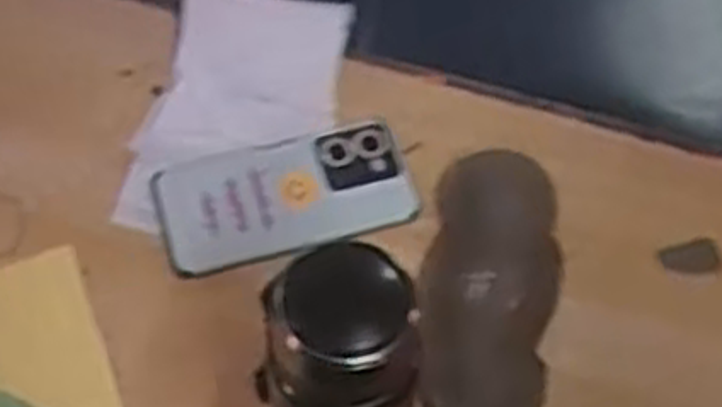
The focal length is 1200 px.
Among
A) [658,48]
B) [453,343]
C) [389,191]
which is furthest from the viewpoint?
[658,48]

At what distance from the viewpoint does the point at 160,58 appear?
0.91 meters

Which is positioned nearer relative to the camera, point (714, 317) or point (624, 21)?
point (714, 317)

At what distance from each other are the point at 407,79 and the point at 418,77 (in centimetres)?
1.4

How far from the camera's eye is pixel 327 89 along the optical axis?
849 millimetres

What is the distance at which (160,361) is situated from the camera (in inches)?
29.41

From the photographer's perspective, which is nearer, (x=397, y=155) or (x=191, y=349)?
(x=191, y=349)

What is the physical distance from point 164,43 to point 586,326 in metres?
0.38

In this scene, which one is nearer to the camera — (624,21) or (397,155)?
(397,155)

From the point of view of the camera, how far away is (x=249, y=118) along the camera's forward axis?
0.85 meters

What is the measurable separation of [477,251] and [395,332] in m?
0.25

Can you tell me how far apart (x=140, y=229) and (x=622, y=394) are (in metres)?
0.33

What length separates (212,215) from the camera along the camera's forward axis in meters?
0.79

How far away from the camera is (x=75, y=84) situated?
36.65 inches

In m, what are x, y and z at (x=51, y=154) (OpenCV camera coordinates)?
(-0.224, -0.036, 0.869)

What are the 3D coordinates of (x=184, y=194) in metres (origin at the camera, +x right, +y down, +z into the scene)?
(-0.118, -0.006, 0.805)

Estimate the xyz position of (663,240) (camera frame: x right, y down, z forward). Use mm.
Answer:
(198, 25, 790)

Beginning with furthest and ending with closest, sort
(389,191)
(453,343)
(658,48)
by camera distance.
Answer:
1. (658,48)
2. (389,191)
3. (453,343)

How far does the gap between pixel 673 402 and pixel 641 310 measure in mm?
64

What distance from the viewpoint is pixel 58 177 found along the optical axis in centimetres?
84.9

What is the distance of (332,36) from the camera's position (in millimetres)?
883

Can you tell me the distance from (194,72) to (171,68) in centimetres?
2.6

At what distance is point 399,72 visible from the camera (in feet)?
2.80
